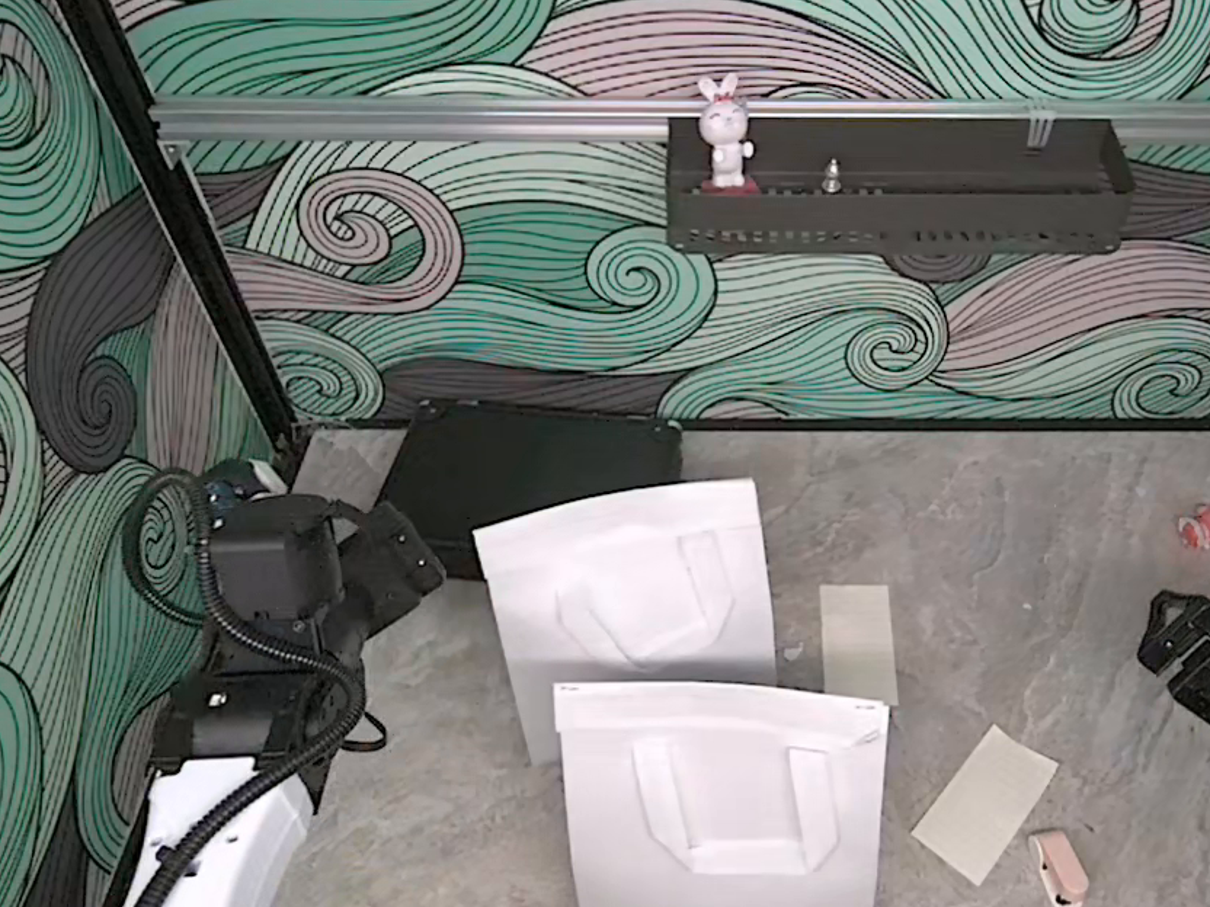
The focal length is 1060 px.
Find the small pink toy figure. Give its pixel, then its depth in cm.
(1209, 528), 110.7 cm
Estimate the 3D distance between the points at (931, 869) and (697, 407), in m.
0.601
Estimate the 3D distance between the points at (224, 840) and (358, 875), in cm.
45.4
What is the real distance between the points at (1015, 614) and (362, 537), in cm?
65.3
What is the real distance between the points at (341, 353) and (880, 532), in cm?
64.5
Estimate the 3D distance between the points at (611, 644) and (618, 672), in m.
0.025
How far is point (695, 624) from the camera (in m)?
0.891
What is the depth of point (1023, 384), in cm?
123.5
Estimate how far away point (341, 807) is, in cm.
93.5
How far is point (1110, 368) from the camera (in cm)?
123.2
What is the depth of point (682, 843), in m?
0.769
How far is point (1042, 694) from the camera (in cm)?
101.2
